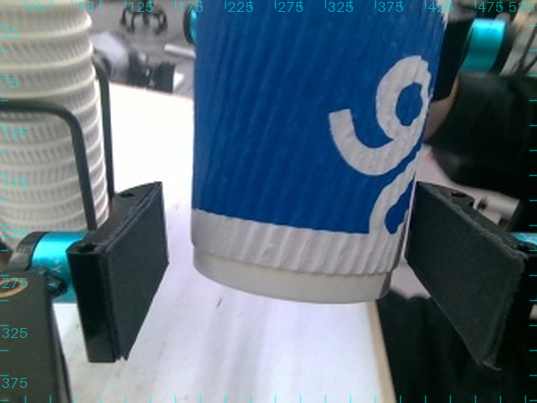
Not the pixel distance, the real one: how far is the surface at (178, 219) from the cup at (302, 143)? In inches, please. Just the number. 10.4
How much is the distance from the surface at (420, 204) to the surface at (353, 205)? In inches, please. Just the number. 0.9
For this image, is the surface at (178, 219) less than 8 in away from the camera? No.
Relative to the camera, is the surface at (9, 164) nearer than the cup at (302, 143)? No.
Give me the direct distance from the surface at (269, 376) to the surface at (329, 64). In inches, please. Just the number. 8.1
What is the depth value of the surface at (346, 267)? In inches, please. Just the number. 3.5
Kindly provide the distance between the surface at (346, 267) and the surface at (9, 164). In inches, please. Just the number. 8.2
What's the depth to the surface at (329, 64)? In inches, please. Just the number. 2.9
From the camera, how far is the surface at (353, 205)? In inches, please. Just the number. 3.3
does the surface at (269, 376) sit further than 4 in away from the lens Yes.
